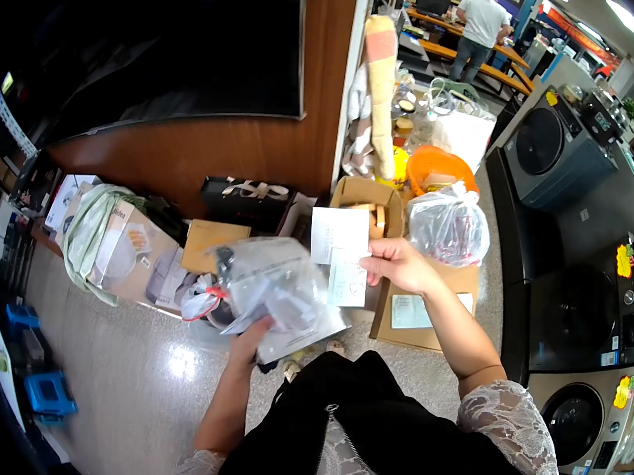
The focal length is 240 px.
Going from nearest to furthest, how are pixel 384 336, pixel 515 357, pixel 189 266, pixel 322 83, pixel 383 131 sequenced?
pixel 322 83
pixel 383 131
pixel 384 336
pixel 189 266
pixel 515 357

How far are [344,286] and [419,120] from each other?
0.65 meters

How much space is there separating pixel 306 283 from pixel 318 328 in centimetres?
7.5

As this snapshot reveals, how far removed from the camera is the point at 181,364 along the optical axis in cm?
117.2

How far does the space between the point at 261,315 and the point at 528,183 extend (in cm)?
183.3

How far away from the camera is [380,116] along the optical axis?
0.39 metres

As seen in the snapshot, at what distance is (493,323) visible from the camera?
1219 millimetres

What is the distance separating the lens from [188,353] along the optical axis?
3.962ft

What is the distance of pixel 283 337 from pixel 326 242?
169mm

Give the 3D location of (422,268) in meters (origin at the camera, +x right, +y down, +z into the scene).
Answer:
(0.136, 0.040, 0.294)

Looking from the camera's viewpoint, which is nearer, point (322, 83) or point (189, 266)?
point (322, 83)

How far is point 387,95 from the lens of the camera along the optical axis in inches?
13.72

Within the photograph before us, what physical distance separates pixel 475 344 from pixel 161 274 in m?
0.91

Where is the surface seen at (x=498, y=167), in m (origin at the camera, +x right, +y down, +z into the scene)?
(1.456, -0.592, 1.510)

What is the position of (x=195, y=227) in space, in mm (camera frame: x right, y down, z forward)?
(-407, -37, 739)

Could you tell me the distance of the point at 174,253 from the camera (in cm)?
77.1

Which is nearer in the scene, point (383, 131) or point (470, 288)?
point (383, 131)

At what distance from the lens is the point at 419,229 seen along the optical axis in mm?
515

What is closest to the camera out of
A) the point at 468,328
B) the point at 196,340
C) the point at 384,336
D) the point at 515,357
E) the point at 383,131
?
the point at 468,328

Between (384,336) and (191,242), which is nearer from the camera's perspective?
(384,336)

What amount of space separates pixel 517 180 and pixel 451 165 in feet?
3.95

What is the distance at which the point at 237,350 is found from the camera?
337 millimetres

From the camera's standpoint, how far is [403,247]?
0.30m
